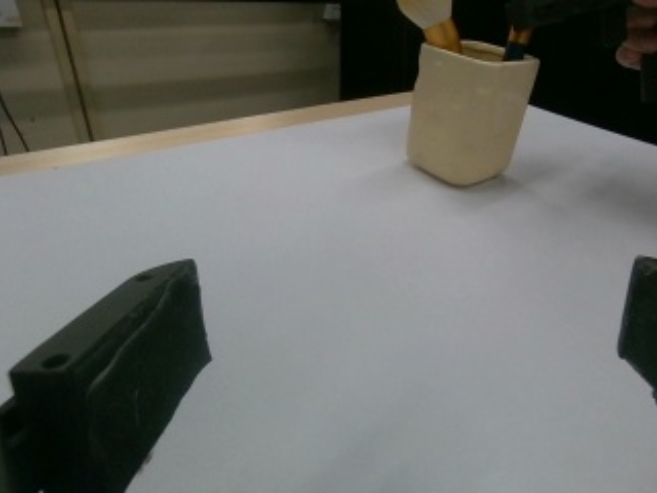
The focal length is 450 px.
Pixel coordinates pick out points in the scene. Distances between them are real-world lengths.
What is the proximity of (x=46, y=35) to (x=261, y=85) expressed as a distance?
684 millimetres

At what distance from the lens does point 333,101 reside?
77.52 inches

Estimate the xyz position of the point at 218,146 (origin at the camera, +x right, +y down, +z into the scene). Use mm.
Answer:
(-103, -94, 433)

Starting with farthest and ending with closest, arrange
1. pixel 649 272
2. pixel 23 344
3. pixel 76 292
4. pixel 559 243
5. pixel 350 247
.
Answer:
1. pixel 559 243
2. pixel 350 247
3. pixel 76 292
4. pixel 23 344
5. pixel 649 272

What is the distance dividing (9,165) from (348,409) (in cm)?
39.8

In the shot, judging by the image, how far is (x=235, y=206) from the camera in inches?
13.49

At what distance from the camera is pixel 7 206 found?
12.71 inches

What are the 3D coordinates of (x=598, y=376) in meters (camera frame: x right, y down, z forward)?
(0.141, 0.068, 0.219)

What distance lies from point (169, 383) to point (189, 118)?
1649mm

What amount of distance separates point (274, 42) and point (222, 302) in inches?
63.47

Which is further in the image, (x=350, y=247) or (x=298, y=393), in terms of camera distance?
(x=350, y=247)

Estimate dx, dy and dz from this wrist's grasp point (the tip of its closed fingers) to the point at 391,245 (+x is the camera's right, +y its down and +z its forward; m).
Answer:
(0.025, -0.008, 0.199)

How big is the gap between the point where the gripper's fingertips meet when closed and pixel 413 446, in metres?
0.107

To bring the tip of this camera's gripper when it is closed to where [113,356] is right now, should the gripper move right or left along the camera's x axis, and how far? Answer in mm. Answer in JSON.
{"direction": "left", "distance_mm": 50}

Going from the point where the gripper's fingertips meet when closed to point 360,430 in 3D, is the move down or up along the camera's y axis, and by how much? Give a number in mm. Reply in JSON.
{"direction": "down", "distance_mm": 71}

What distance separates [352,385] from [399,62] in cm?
118.9

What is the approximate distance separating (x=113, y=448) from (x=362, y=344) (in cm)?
17.5

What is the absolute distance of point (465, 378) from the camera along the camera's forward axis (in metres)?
0.215

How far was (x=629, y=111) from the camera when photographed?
2.465ft

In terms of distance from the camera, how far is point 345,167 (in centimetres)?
41.5

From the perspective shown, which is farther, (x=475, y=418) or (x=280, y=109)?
(x=280, y=109)

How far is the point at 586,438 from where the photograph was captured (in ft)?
0.621

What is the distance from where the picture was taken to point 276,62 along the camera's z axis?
1700 mm

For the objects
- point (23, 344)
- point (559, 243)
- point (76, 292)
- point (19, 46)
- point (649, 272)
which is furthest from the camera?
point (19, 46)

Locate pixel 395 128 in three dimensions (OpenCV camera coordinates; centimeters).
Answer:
(7.8, -13.8, 51.4)

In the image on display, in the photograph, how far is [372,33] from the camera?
126.8 cm

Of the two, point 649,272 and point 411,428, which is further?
point 411,428
